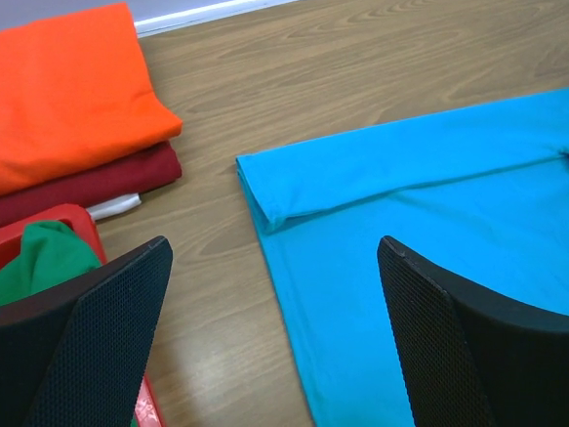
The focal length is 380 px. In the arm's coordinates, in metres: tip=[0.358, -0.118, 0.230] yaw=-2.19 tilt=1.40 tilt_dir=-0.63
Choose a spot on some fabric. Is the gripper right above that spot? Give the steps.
Fabric: pixel (65, 102)
Going straight down, the gripper lands at: (270, 339)
Gap right in the image: about -0.198 m
Gap up in the image: about 0.198 m
Image right, in the arm's axes = (cos(yaw), sin(yaw)) = (cos(-2.19), sin(-2.19)) = (-0.580, -0.814)
Image up, in the arm's axes = (-sin(yaw), cos(yaw)) = (0.814, -0.580)
Move = gap right * image right + gap up * image up = -0.198 * (-0.580, -0.814) + 0.198 * (0.814, -0.580) = (0.276, 0.046) m
Target = tip + move = (0.358, -0.118) + (0.276, 0.046) = (0.634, -0.072) m
Length of the move = sqrt(0.276^2 + 0.046^2) = 0.280 m
Lined up (within 0.02 m)? 0.280 >= 0.02, so no
